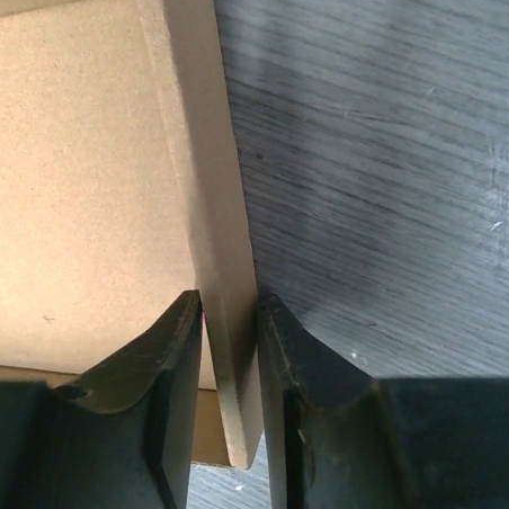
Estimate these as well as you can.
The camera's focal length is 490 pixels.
To line the gripper up with the cardboard box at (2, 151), it needs to move 7cm left.
